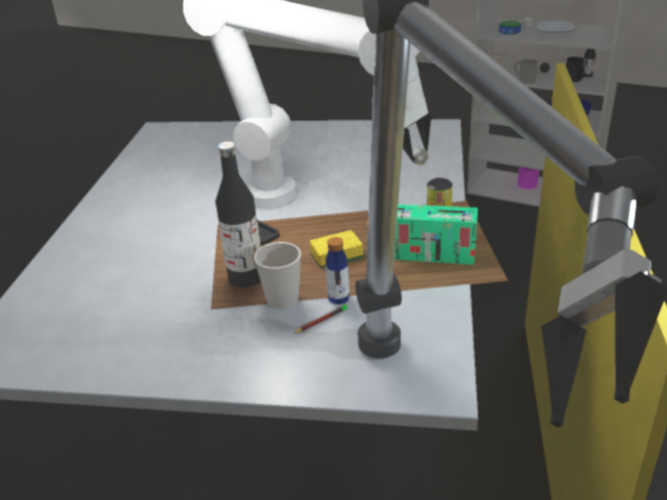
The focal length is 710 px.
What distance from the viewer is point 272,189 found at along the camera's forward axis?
67.20 inches

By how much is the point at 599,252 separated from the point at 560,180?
1203 mm

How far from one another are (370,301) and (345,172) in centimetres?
72.3

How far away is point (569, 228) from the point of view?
173.5cm

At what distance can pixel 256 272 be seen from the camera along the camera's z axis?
143.7cm

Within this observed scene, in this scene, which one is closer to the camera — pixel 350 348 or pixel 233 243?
pixel 350 348

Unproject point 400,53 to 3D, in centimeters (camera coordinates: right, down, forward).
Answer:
(8.3, -24.4, 88.5)

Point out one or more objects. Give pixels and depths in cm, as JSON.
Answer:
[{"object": "bottle", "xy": [237, 221], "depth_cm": 135.7}, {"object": "pencil", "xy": [322, 318], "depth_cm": 133.4}, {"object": "box", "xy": [436, 234], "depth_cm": 144.4}, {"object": "cup", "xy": [279, 278], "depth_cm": 132.5}]

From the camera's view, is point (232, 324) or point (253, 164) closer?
point (232, 324)

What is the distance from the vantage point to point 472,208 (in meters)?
1.455

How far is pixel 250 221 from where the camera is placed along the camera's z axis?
137.3cm

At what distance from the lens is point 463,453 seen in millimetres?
2023

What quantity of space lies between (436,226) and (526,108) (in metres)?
0.638

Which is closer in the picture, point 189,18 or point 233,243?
point 233,243

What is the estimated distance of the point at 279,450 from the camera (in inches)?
81.13

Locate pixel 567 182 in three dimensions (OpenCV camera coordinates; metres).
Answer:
(0.574, -0.167, 1.773)

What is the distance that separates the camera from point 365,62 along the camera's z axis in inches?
53.58

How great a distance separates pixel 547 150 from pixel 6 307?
1128mm
